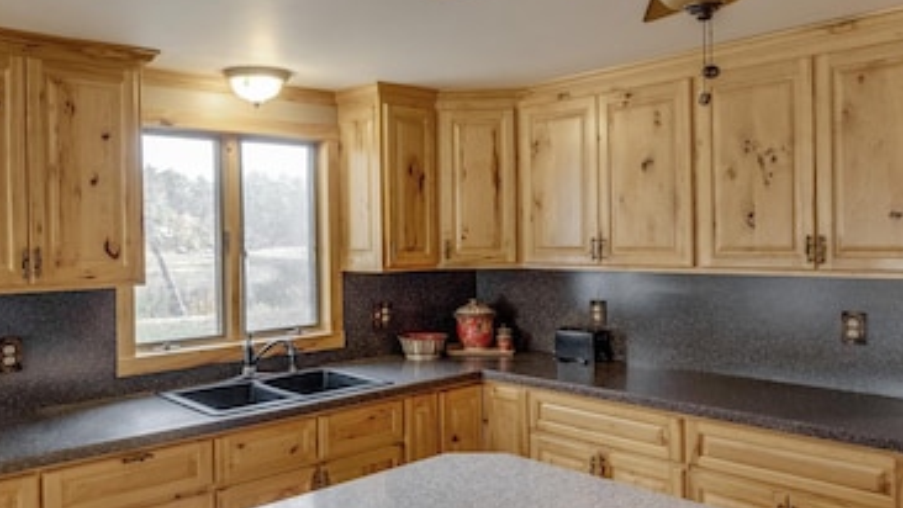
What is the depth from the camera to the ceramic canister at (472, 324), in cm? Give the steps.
Opposite edges: (474, 298), (474, 349)
Actual span across the view ≈ 26.7 cm
Span in the image = 349 − 298 = 51 px
Focal length ≈ 810 px
Distance = focal length × actual span / span in the image = 810 × 26.7 / 51 = 424.1 cm
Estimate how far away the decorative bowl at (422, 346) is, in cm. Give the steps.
Opposite edges: (398, 341), (447, 341)
Actual span across the view ≈ 24.1 cm
Span in the image = 447 − 398 = 49 px
Distance = focal length × actual span / span in the image = 810 × 24.1 / 49 = 398.4 cm
